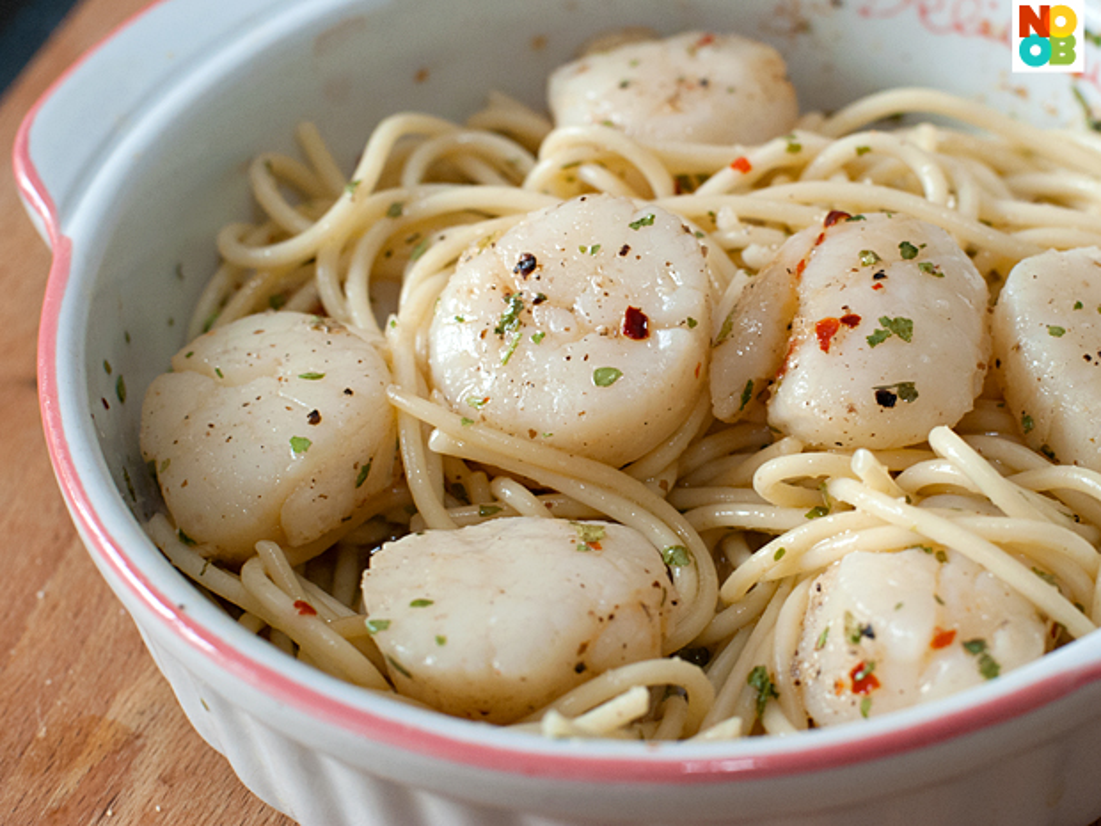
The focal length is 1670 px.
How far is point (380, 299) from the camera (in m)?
0.279
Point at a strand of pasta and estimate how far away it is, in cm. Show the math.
Position in the image: (565, 469)
Endpoints: (391, 388), (711, 562)
Size in pixels = √((711 − 391)² + (562 − 388)²) = 364 px
Actual size ≈ 5.1 cm
Depth = focal length × actual size / size in pixels = 1670 × 5.1 / 364 = 23.4 cm
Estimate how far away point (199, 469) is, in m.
0.231
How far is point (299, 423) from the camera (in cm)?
23.1
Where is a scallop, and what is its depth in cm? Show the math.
Position in the image: (515, 610)
Endpoints: (370, 627), (675, 592)
Size in pixels = √((675 − 370)² + (627 − 592)²) = 307 px
Actual size ≈ 3.8 cm
Depth = focal length × actual size / size in pixels = 1670 × 3.8 / 307 = 20.7 cm
